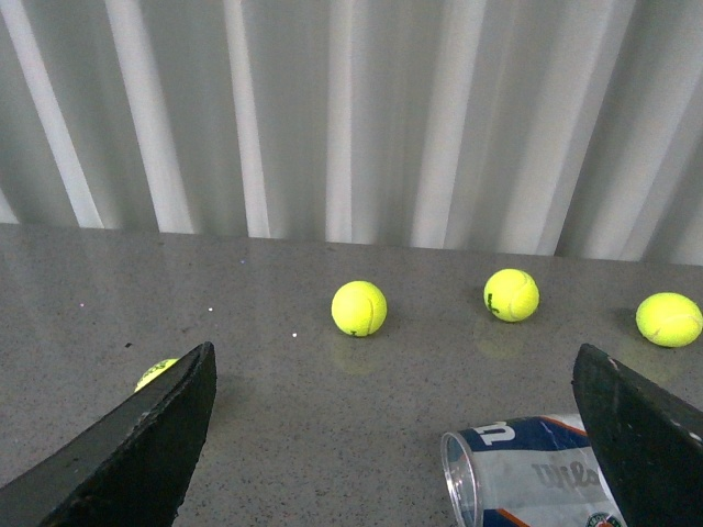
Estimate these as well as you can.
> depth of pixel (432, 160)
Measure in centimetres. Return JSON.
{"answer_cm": 67.2}
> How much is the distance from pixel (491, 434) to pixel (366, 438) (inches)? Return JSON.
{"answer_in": 4.9}
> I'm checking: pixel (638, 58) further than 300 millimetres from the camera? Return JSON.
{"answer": true}
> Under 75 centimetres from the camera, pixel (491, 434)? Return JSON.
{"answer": true}
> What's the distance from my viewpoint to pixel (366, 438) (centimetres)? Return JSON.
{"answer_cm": 41.0}
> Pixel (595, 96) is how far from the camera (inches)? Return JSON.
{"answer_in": 23.7}
